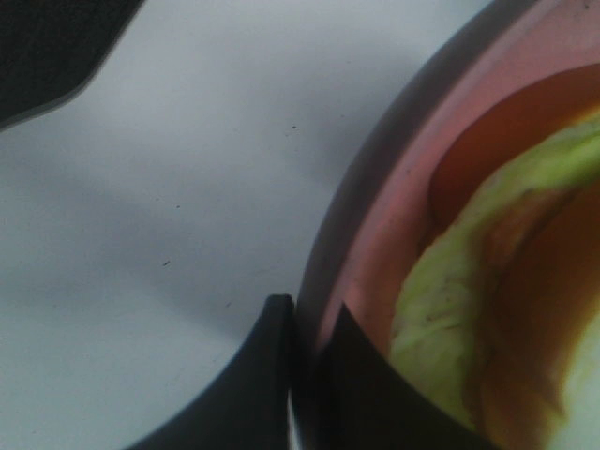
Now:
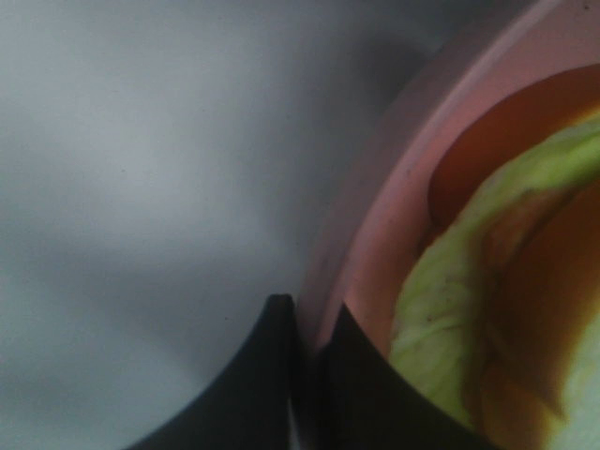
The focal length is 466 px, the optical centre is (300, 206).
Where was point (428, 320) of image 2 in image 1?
moved
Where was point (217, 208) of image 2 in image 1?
hidden
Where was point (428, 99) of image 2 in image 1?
on the gripper
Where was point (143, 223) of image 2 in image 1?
hidden
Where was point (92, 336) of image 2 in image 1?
hidden
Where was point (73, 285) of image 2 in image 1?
hidden
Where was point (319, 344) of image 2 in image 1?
on the gripper
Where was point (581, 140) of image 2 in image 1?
moved
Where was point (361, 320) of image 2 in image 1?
moved
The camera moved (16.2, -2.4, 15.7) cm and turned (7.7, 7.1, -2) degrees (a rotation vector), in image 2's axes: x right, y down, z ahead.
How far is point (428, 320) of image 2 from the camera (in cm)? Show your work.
In image 1: it moved, so can't triangulate
Depth ≈ 10.9 cm
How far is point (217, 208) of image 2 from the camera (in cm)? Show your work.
In image 1: hidden, so can't triangulate
Depth ≈ 21.0 cm
